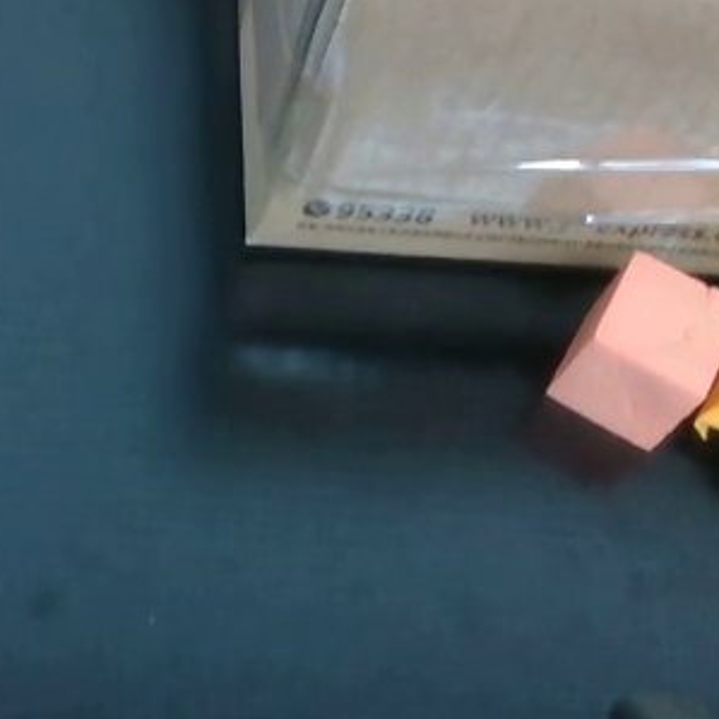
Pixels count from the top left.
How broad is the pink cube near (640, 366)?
3.9 centimeters.
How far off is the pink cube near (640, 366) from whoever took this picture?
42.5 centimeters.
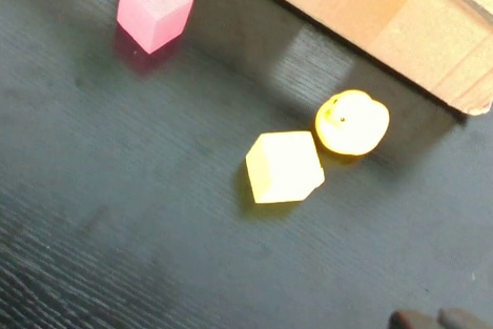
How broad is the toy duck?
4.7 centimeters.
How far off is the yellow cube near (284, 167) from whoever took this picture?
41.0 centimeters.
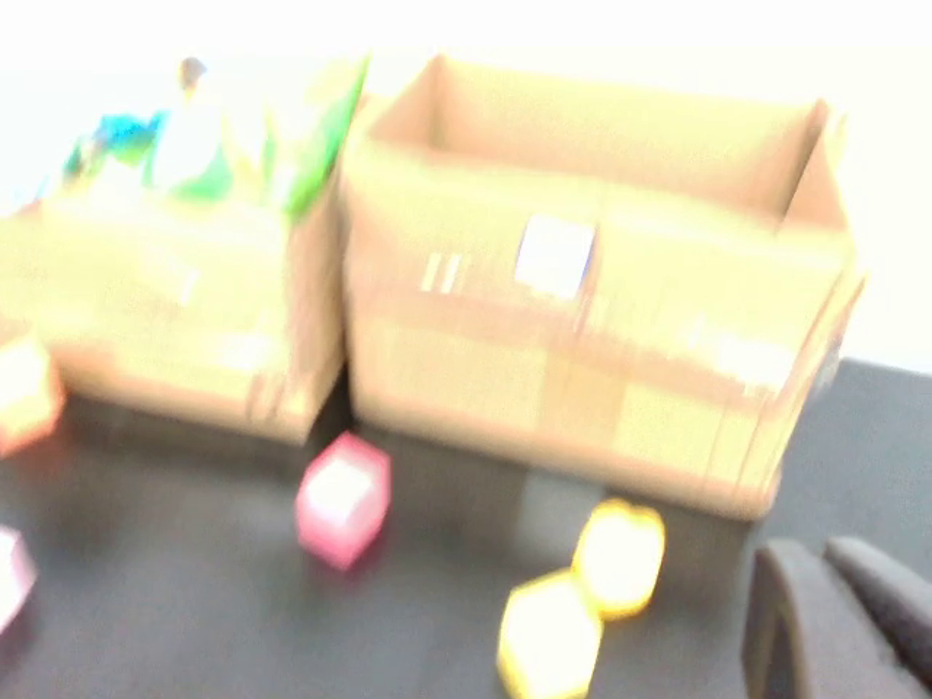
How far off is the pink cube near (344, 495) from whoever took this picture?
50.9 centimeters.
